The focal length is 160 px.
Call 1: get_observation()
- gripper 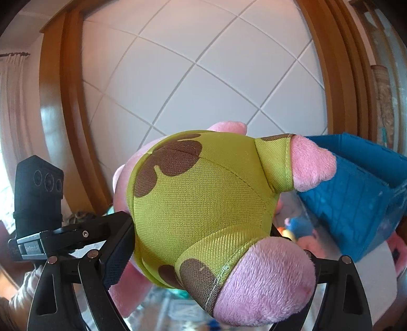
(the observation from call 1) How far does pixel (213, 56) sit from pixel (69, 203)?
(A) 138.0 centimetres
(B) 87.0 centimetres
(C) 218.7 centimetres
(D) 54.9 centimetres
A
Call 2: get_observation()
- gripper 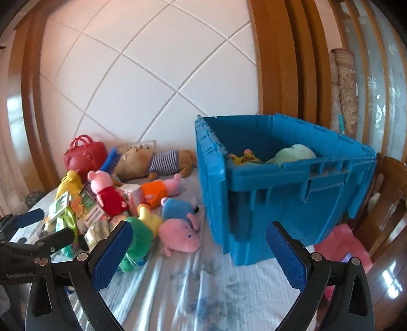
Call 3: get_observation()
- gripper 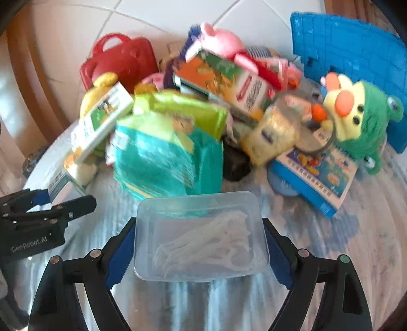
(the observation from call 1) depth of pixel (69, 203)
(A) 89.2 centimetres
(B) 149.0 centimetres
A
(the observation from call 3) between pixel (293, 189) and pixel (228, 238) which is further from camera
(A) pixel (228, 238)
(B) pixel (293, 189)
B
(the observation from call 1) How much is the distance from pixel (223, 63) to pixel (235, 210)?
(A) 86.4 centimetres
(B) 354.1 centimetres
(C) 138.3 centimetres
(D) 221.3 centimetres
A
